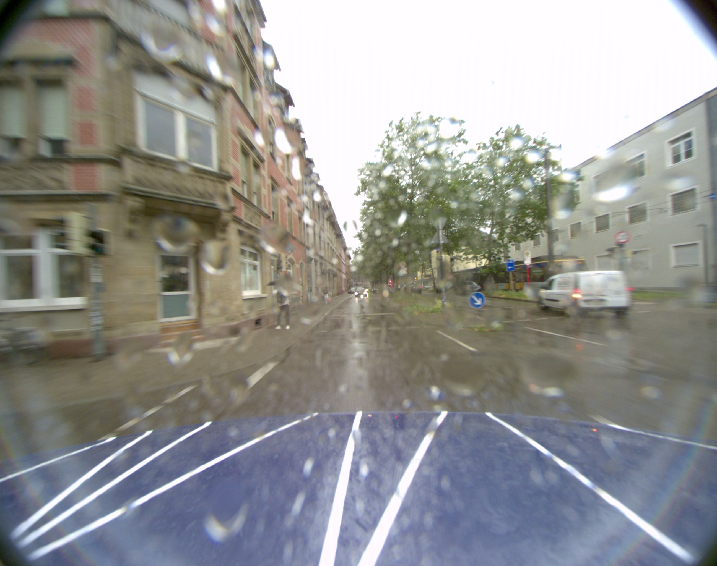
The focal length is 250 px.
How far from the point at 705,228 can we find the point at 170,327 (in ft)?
100

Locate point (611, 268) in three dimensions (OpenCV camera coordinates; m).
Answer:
(23.47, -1.62, 23.46)

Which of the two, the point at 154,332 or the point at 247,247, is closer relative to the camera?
the point at 154,332

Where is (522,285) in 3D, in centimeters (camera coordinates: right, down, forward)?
(1552, -6, 2407)

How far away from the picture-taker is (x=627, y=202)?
21788mm

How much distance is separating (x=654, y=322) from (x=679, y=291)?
16.4 meters

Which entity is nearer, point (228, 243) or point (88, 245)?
point (88, 245)

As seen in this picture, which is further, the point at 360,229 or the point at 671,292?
the point at 360,229

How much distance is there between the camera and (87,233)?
225 inches

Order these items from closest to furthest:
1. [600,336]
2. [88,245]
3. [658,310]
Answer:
[88,245] < [600,336] < [658,310]

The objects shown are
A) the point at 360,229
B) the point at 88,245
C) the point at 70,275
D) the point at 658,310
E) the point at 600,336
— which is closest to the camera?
the point at 88,245

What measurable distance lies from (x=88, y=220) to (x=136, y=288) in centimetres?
173

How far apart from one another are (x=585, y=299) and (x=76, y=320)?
15051 mm

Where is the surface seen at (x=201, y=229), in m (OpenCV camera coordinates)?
(-4.58, -1.62, 7.28)

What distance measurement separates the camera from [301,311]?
16912 mm

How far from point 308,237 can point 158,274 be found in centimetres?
1429

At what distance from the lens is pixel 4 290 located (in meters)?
6.08

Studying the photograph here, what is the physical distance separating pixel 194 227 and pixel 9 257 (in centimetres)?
390

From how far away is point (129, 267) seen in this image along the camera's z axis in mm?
6165

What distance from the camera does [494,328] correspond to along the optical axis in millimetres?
8782

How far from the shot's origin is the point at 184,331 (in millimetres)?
7286

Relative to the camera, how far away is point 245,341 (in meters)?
7.90

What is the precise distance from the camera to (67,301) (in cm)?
650
